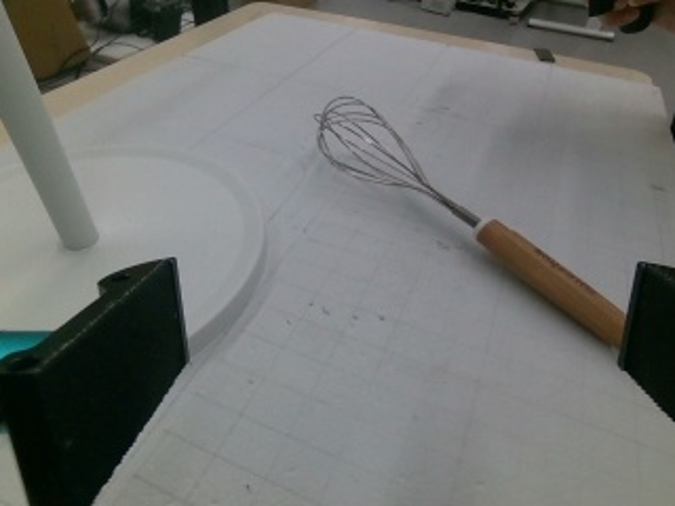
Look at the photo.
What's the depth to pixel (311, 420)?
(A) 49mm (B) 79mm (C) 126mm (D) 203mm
(D)

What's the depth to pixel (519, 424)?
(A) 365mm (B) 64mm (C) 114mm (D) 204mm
(D)

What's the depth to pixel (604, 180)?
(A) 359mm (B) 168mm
(A)

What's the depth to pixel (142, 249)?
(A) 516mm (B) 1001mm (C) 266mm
(C)

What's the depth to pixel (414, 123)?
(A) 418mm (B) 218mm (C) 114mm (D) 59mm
(A)

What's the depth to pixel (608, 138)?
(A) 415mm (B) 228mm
(A)

